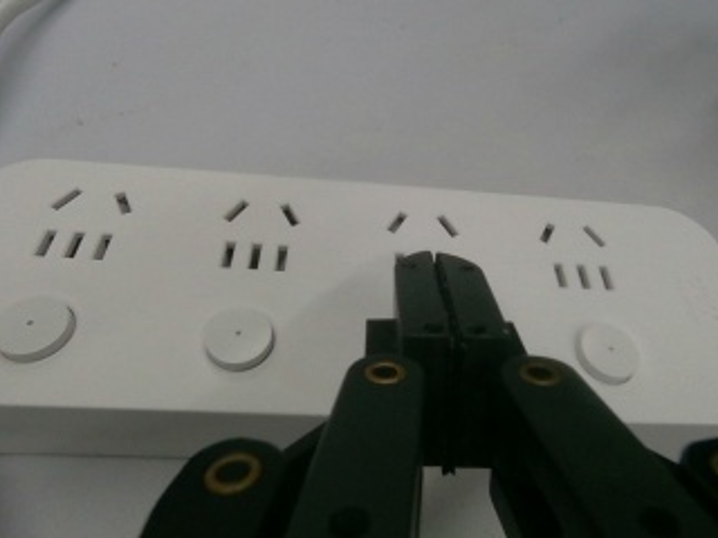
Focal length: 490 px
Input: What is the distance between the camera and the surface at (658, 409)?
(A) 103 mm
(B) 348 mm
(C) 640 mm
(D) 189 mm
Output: (A) 103 mm
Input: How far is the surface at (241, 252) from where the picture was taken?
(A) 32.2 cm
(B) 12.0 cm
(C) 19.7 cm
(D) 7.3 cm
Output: (B) 12.0 cm
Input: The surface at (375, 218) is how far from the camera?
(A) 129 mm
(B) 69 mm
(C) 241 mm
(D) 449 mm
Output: (A) 129 mm
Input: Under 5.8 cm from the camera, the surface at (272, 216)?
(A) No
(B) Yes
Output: (A) No
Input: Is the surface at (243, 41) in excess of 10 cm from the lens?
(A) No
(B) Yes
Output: (B) Yes
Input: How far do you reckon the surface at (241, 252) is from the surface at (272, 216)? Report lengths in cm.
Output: 1.4 cm
